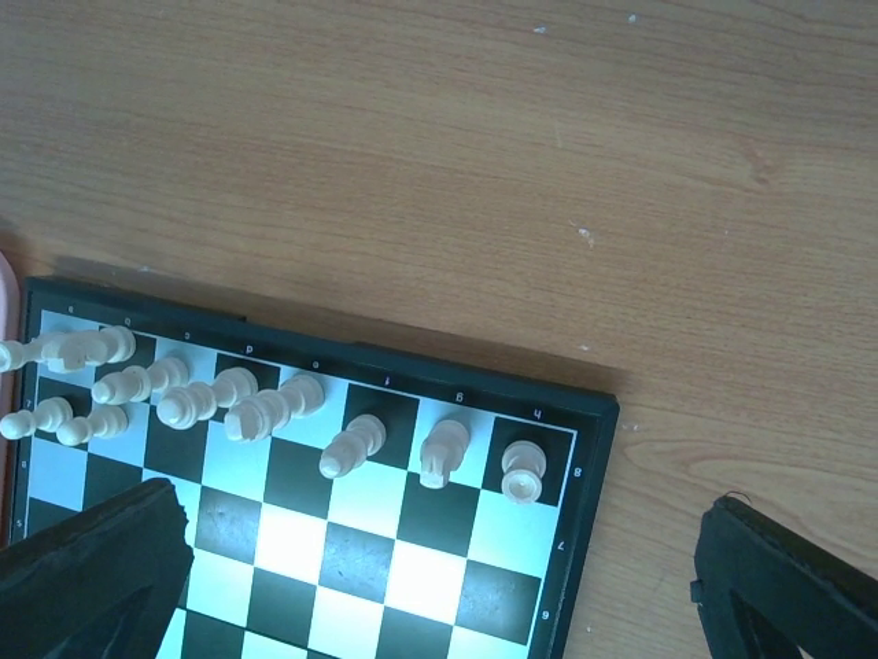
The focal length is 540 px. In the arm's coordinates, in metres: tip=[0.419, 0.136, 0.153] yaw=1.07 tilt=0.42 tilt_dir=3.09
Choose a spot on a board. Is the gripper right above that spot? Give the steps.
Board: pixel (366, 563)
Going straight down, the gripper lands at: (506, 391)
Offset right in the image ~ -0.059 m
Offset up in the image ~ -0.079 m
Image right, in the arm's axes = (cos(yaw), sin(yaw)) = (cos(1.07), sin(1.07)) = (0.480, 0.877)
Image up, in the arm's axes = (-sin(yaw), cos(yaw)) = (-0.877, 0.480)
Move = offset right * image right + offset up * image up = -0.059 * (0.480, 0.877) + (-0.079) * (-0.877, 0.480) = (0.041, -0.090) m
Goal = tip + move = (0.419, 0.136) + (0.041, -0.090) = (0.460, 0.046) m
Length of the move = sqrt(0.041**2 + (-0.090)**2) = 0.099 m
Lined up (within 0.02 m)? 0.099 >= 0.02, so no
